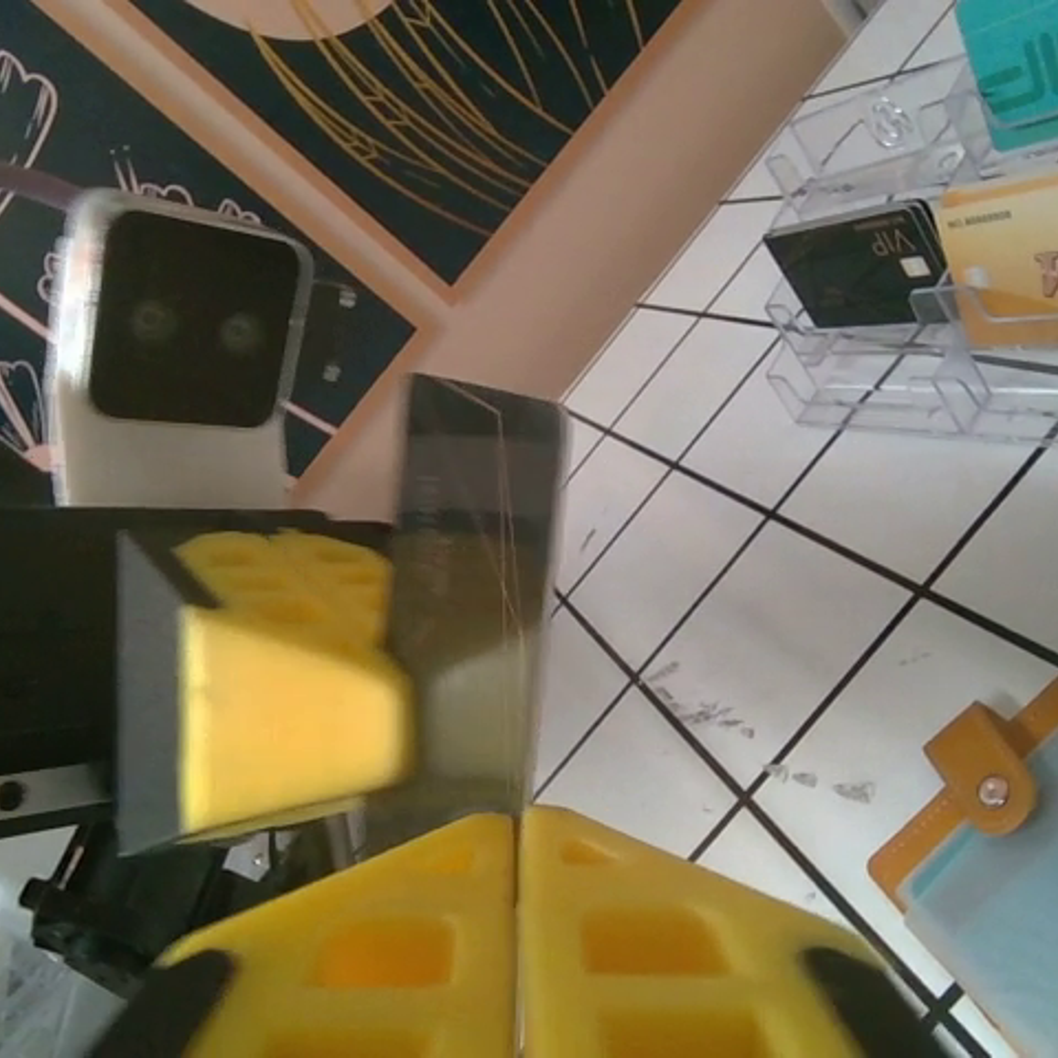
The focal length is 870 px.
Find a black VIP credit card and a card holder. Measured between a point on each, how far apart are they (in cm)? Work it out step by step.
Black VIP credit card: pixel (854, 265), depth ≈ 36.2 cm
Card holder: pixel (1043, 876), depth ≈ 22.2 cm
Offset across the image ≈ 20.1 cm
Depth offset = 36.2 - 22.2 = 14.0 cm
Distance = sqrt(offset across the image^2 + depth offset^2) = sqrt(20.1^2 + 14.0^2) = 24.5 cm
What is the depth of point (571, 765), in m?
0.412
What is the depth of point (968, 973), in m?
0.225
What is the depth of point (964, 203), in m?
0.302
